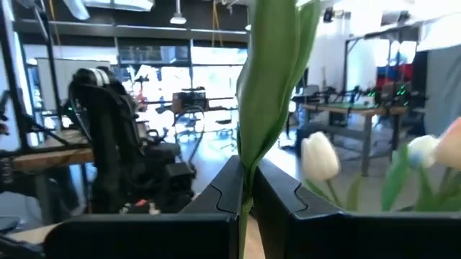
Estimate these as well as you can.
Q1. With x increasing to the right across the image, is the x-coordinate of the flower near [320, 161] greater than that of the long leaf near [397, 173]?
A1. no

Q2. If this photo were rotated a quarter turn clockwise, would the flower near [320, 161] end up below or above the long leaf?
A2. above

